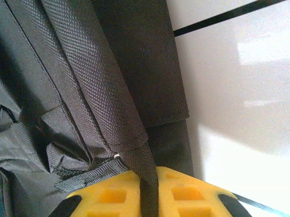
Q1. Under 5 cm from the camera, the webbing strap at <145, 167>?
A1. nope

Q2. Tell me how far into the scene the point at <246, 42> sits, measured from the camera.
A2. 8.6 cm

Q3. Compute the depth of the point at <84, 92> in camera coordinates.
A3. 8.0 cm

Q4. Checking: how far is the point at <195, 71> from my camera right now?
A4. 10.9 cm

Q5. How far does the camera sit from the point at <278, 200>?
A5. 8.8 cm

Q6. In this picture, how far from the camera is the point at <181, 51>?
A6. 11.4 cm

